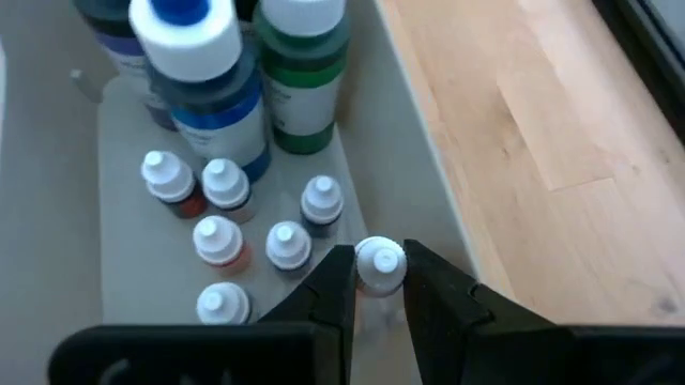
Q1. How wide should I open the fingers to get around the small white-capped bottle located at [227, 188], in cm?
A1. roughly 1.7 cm

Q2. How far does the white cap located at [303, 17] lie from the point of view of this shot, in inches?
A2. Roughly 4.1 in.

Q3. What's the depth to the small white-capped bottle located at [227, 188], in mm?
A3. About 133 mm.

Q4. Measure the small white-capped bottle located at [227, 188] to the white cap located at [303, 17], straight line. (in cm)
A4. approx 6.8 cm

